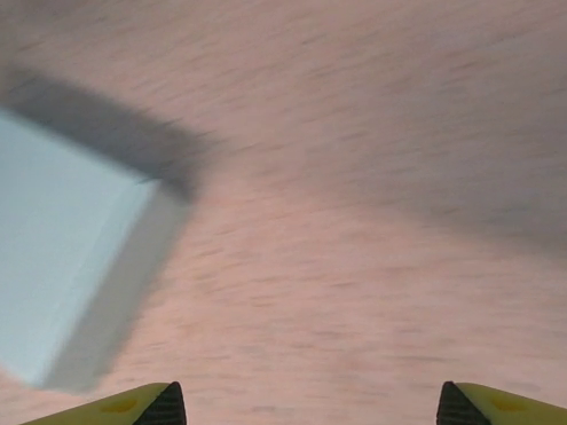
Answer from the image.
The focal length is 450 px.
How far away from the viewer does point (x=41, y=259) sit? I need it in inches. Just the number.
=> 8.0
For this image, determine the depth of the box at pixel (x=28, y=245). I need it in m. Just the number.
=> 0.206
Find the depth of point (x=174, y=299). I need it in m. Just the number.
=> 0.225
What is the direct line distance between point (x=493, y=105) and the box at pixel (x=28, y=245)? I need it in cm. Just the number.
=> 22.2
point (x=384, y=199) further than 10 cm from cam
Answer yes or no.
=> Yes.
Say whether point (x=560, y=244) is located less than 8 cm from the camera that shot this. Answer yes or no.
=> No.
